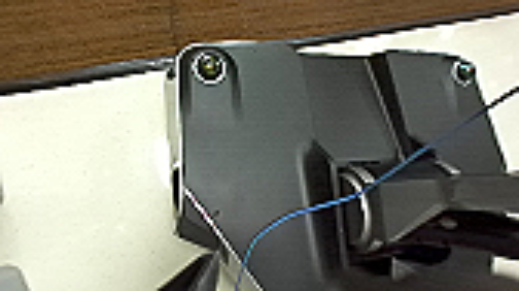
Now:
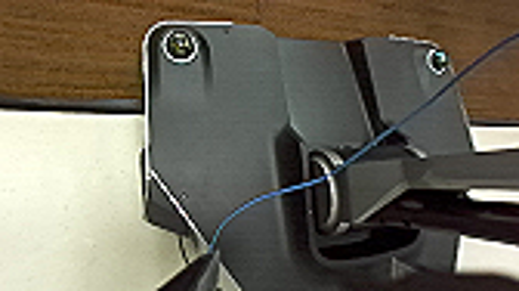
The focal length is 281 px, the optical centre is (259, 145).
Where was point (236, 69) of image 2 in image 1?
[263, 88]
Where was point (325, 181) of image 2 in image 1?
[356, 199]
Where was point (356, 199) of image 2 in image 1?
[391, 218]
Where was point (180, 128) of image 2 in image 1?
[212, 146]
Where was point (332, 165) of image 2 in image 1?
[363, 183]
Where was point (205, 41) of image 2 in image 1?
[233, 62]
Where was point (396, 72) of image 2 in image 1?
[421, 85]
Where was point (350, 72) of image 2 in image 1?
[375, 87]
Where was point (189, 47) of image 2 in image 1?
[218, 68]
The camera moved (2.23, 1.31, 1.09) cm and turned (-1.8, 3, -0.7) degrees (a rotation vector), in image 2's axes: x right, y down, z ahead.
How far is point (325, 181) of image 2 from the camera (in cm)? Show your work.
Match in image 1: (356, 199)
Lens distortion: small
With the camera's turn undone = (356, 199) rotated by (1.8, -3, 0.7) degrees = (339, 190)
Shift in x = 339 − 325 = 14 px
Pixels from centre = 339 − 259 = 80 px
Depth = (focal length × move right − pixels from centre × move ahead) ÷ shift = (281 × 2.23 − 80 × 1.09) ÷ 14 = (626.63 − 87.2) ÷ 14 = 539.43 ÷ 14 = 38.5 cm
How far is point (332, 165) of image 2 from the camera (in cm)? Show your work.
Match in image 1: (363, 183)
Lens distortion: small
With the camera's turn undone = (363, 183) rotated by (1.8, -3, 0.7) degrees = (346, 175)
Shift in x = 346 − 332 = 14 px
Pixels from centre = 346 − 259 = 87 px
Depth = (focal length × move right − pixels from centre × move ahead) ÷ shift = (281 × 2.23 − 87 × 1.09) ÷ 14 = (626.63 − 94.83) ÷ 14 = 531.8 ÷ 14 = 38.0 cm
